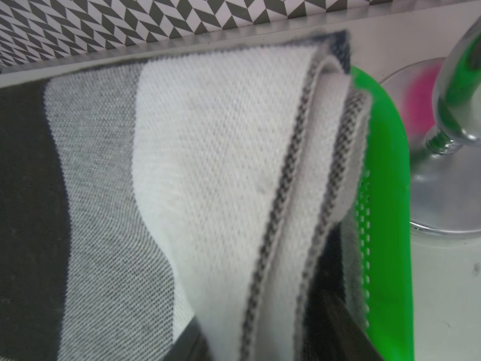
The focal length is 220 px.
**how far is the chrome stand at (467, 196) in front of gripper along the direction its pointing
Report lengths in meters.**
0.085

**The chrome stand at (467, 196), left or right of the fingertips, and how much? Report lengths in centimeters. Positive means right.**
+16.9

